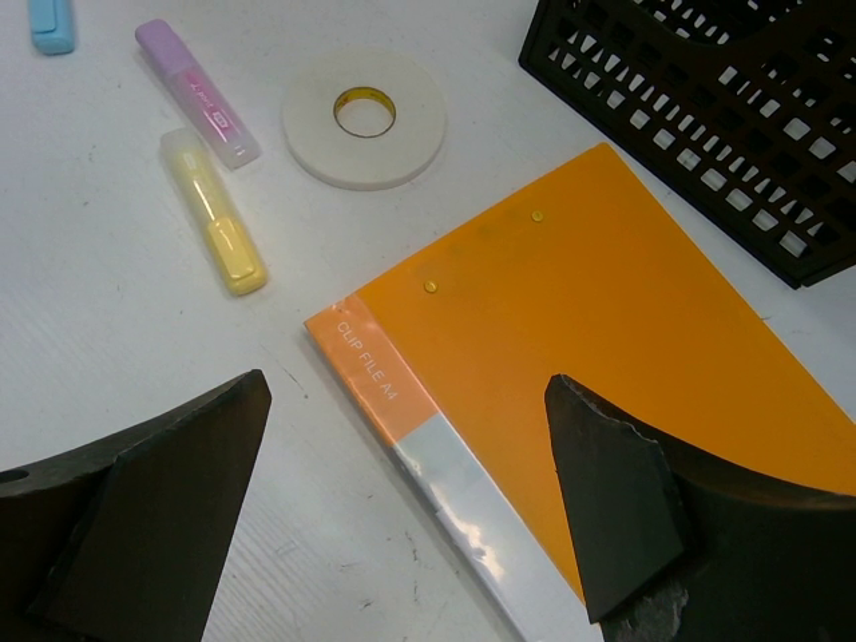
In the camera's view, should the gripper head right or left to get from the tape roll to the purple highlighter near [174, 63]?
left

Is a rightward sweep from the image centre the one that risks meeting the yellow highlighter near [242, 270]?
no

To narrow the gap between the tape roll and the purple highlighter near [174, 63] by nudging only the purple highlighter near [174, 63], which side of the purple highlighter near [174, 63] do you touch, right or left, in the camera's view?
left

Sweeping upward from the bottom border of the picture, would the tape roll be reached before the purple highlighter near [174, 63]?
yes

